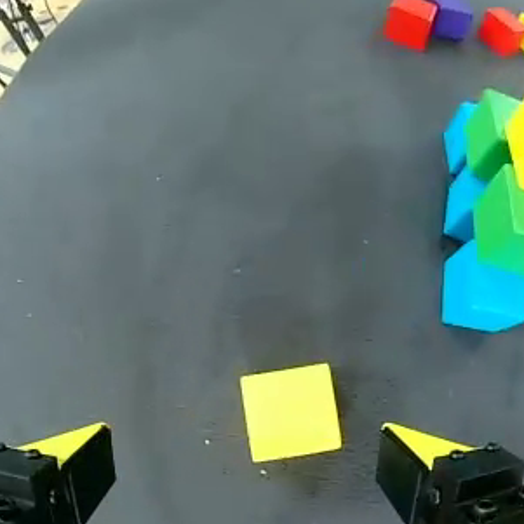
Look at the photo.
**Question:** To slide the red cube at (411, 16) away from the centre of the photo, which side of it should you push on, left or right?
**Answer:** left

**Question:** Scanning this photo from top to bottom, which do you reach first, the red cube at (411, 16) or the yellow cube at (291, 416)?
**Answer:** the red cube

**Question:** Does nudging the red cube at (411, 16) on its left side, as the camera sees it, move it closer or farther, relative to the yellow cube at (291, 416)?
**Answer:** farther

**Question:** If a caption for this image read 'the yellow cube at (291, 416) is on the right, the purple cube at (453, 16) is on the left', would the caption contain an error?
**Answer:** yes

**Question:** Would lifting the purple cube at (453, 16) straight up in the picture leave it on the left side of the image?
**Answer:** no

**Question:** Were the two exactly the same model, which would appear bigger in this gripper's view, the purple cube at (453, 16) or the green cube at (523, 235)?
**Answer:** the green cube

